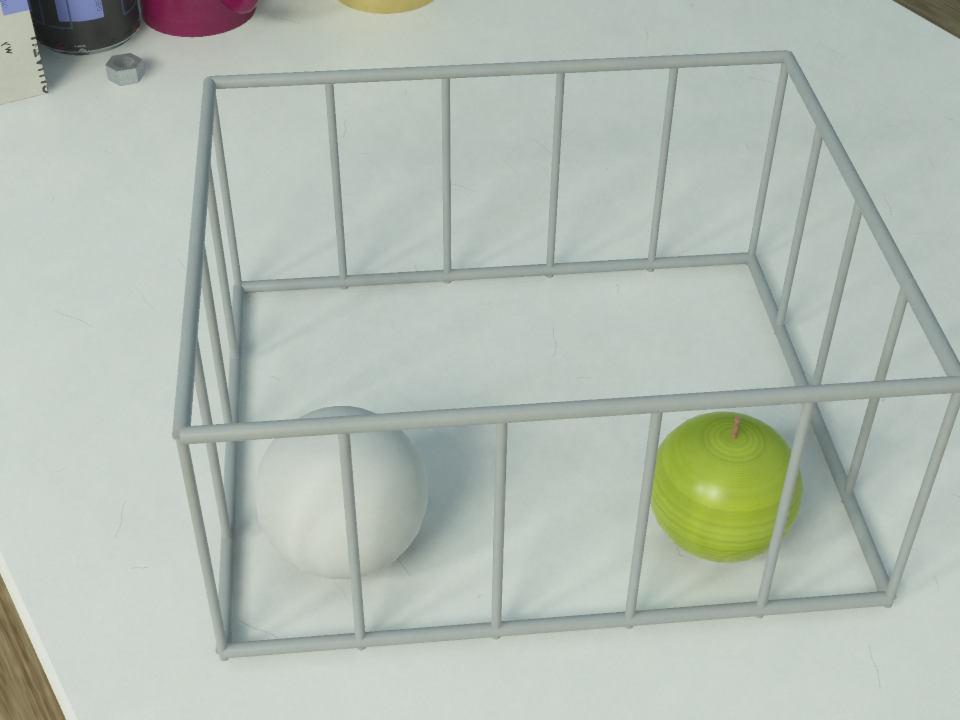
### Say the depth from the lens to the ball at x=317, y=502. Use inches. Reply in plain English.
It's roughly 19.6 inches from the lens.

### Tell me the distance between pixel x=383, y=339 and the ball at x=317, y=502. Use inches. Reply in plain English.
About 6.4 inches, straight-line.

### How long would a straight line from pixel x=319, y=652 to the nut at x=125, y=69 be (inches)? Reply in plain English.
Best guess: 17.1 inches.

